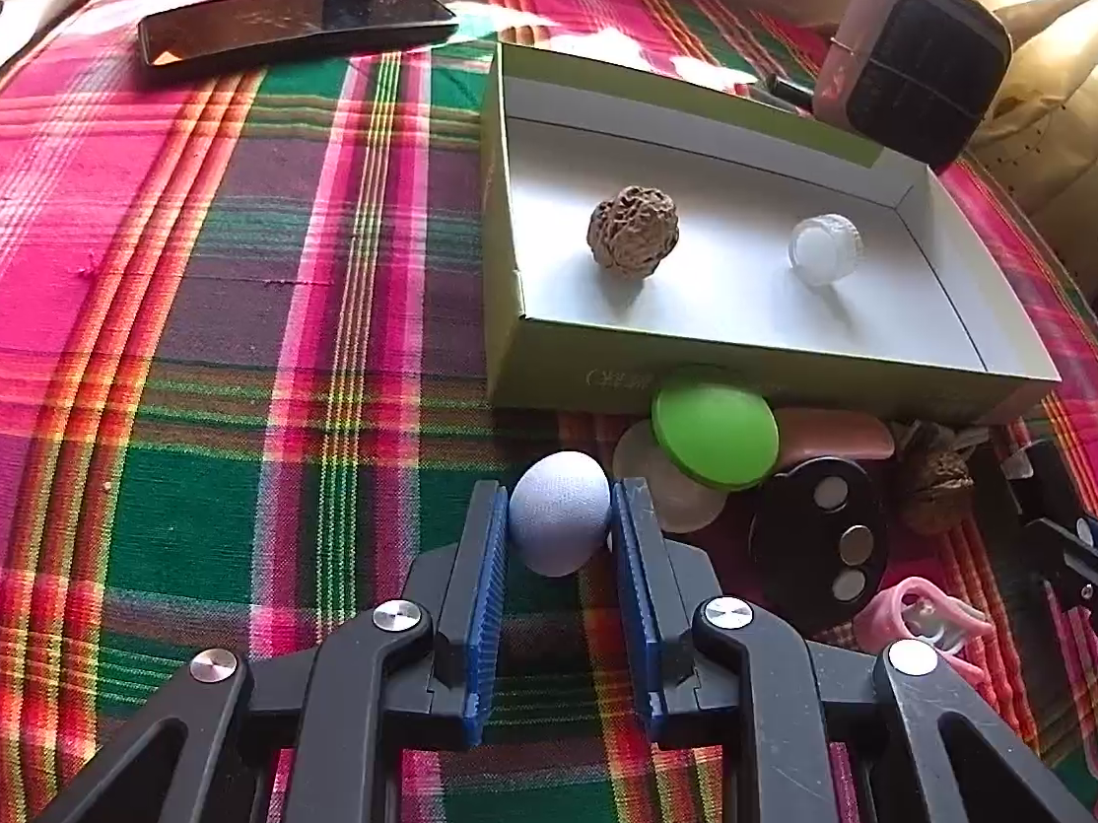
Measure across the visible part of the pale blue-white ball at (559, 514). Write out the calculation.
Physical size ≈ 2.5 cm
Endpoints: (559, 452), (559, 576)
Size in the image = 576 - 452 = 124 px
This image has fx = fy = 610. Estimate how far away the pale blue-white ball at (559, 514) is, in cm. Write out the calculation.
Depth = focal length × physical size / size in the image = 610 × 2.5 / 124 = 12.3 cm
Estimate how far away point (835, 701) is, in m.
0.062
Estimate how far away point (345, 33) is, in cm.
24.6
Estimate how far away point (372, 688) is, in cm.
6.3
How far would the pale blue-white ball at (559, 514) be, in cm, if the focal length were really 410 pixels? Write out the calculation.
Depth = focal length × physical size / size in the image = 410 × 2.5 / 124 = 8.3 cm
